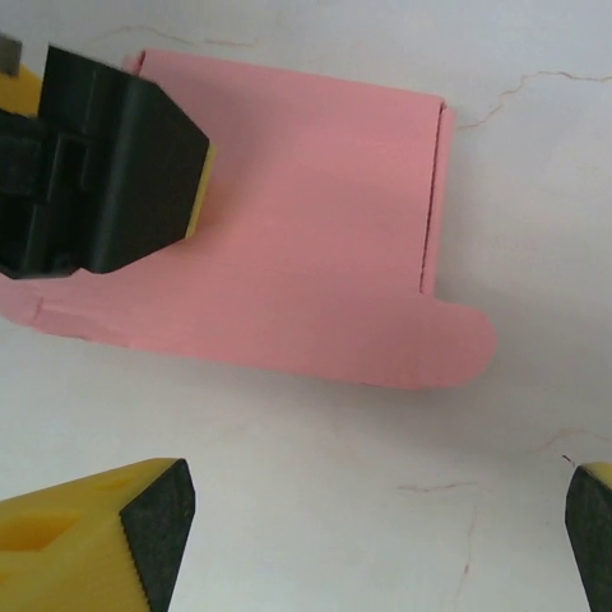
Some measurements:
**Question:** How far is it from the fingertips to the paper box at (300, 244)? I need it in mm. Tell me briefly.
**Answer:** The paper box at (300, 244) is 138 millimeters away.

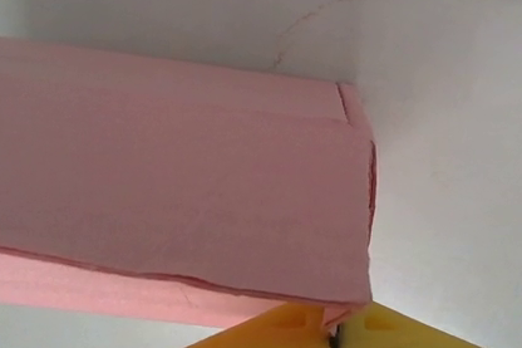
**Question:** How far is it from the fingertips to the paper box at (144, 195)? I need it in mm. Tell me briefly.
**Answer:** The paper box at (144, 195) is 43 millimeters away.

